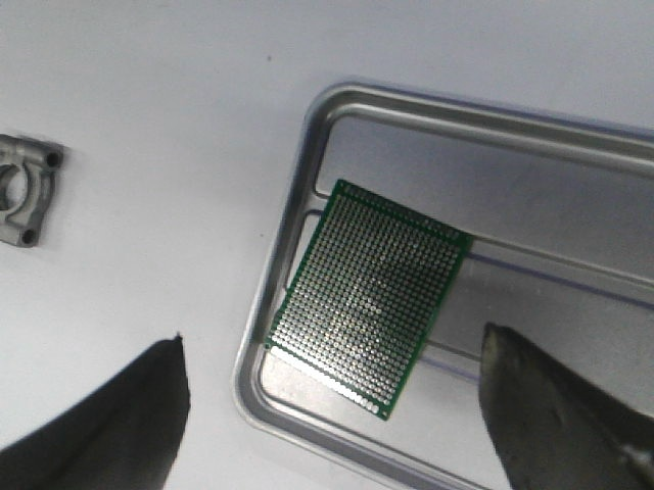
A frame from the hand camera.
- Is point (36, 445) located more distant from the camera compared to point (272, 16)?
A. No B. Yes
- A. No
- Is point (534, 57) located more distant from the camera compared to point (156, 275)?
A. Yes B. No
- B. No
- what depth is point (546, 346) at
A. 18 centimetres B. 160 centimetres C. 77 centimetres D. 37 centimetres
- A. 18 centimetres
